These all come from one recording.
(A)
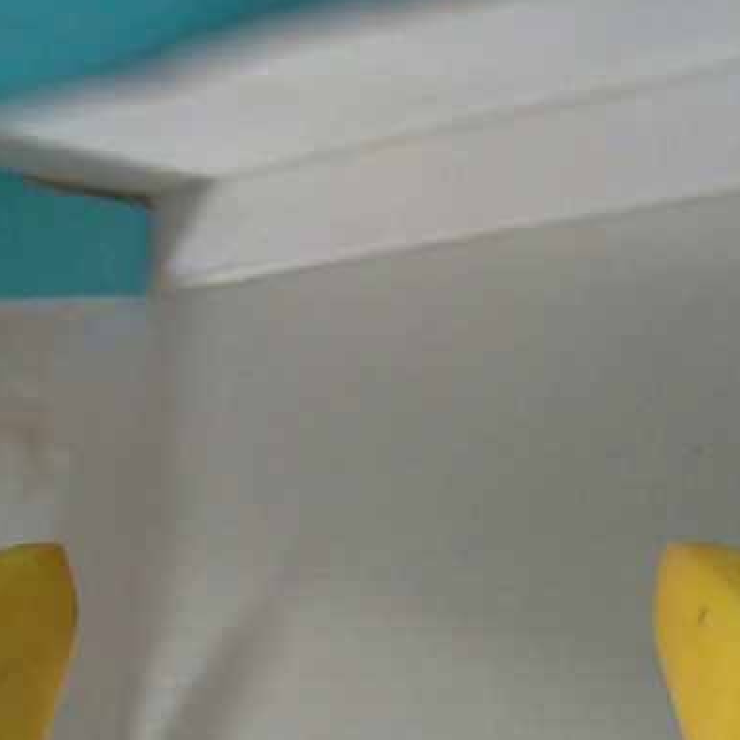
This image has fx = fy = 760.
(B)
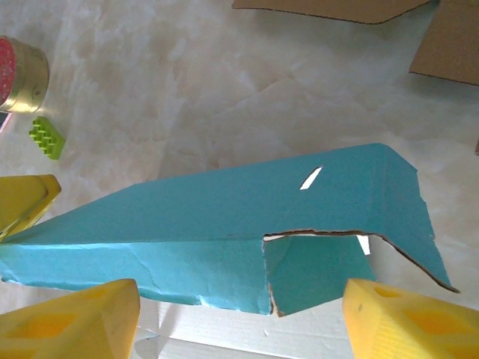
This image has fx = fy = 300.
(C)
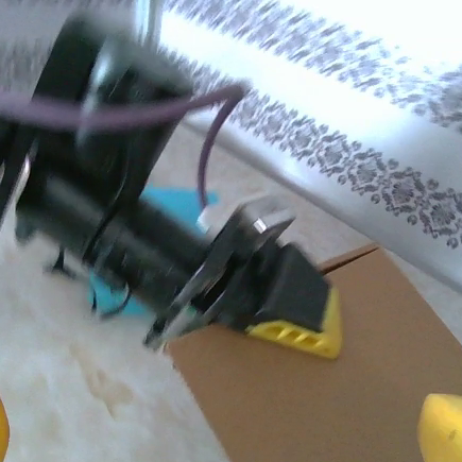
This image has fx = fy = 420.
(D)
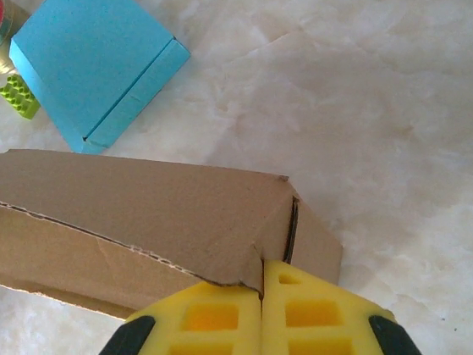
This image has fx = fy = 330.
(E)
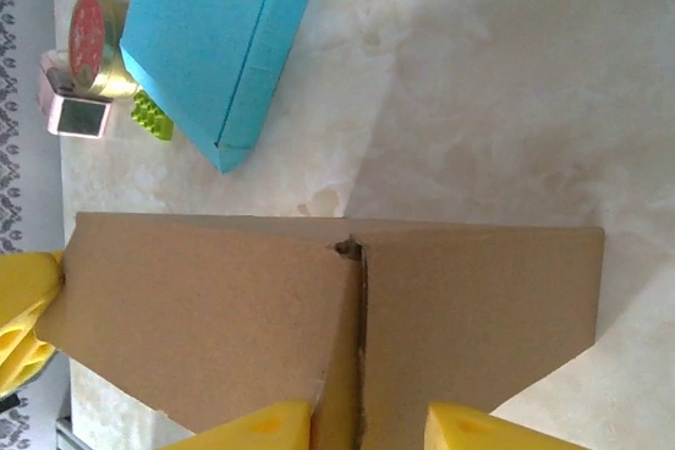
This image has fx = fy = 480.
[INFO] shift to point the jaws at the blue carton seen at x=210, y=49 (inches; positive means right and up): (-4, +2)
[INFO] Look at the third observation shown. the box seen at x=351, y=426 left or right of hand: right
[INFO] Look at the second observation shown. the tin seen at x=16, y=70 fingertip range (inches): 17
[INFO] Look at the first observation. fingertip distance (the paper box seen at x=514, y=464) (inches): 3
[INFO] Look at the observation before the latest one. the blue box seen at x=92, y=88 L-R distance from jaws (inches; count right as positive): -6
